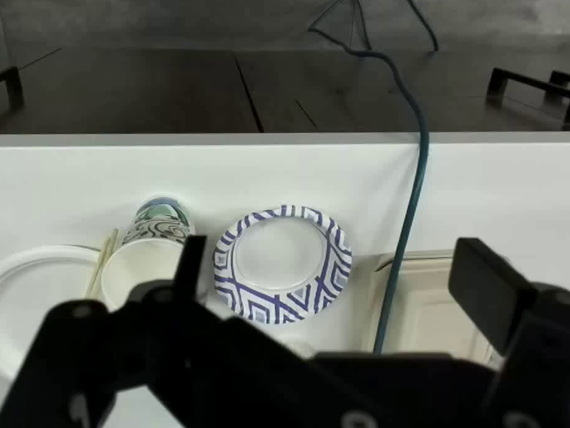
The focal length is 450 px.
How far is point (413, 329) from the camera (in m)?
0.483
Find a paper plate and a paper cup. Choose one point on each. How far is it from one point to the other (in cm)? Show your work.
Paper plate: pixel (281, 252), depth ≈ 51.2 cm
Paper cup: pixel (144, 259), depth ≈ 38.7 cm
Difference in the image plane ≈ 12.8 cm
Depth difference = 51.2 − 38.7 = 12.5 cm
Straight-line distance = √(difference in the image plane² + depth difference²) = √(12.8² + 12.5²) = 17.9 cm
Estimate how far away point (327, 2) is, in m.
1.214
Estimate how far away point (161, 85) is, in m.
0.761
